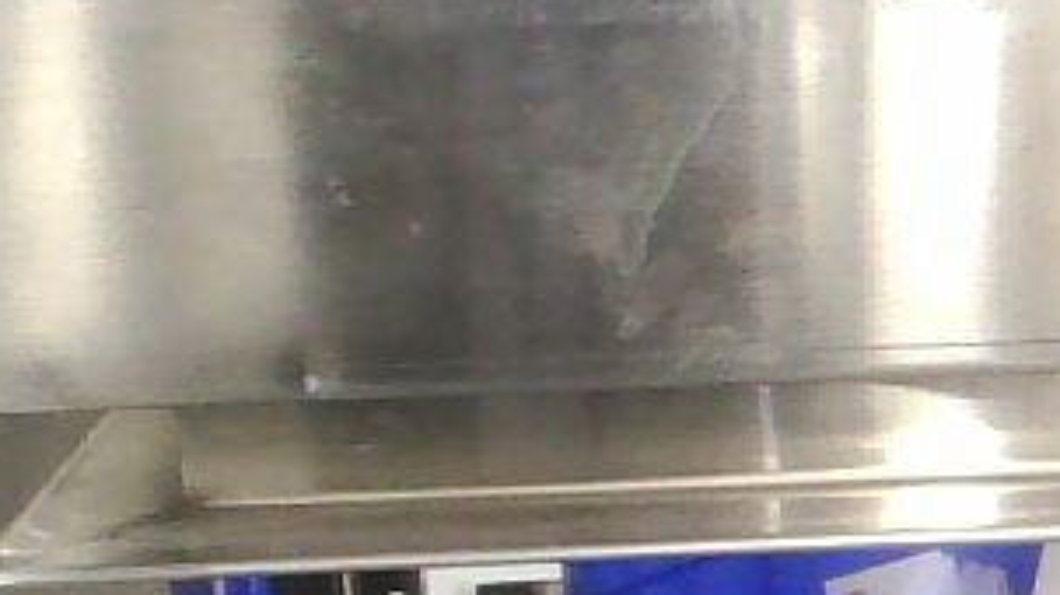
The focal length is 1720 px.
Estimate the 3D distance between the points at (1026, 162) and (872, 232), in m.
0.027
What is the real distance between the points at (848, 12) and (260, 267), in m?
0.102
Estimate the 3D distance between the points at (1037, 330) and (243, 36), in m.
0.136
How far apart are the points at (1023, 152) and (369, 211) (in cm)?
10.5
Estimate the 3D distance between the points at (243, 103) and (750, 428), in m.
0.109
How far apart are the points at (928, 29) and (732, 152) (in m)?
0.036
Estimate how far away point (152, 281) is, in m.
0.274
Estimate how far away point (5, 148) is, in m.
0.269
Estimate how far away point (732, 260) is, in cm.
28.0
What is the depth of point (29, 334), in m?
0.275
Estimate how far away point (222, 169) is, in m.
0.271
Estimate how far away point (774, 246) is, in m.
0.279
